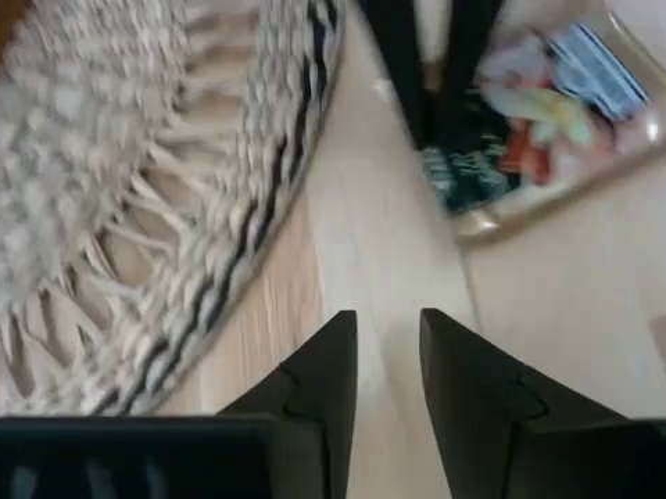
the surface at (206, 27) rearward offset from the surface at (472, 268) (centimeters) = 4.8
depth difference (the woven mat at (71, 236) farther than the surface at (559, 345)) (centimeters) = 5.0
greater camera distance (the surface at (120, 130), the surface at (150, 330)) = surface at (120, 130)
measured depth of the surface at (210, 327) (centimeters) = 14.4
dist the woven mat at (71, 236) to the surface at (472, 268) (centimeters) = 14.2
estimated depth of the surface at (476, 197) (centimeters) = 13.1
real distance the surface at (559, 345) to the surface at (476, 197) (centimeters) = 4.7
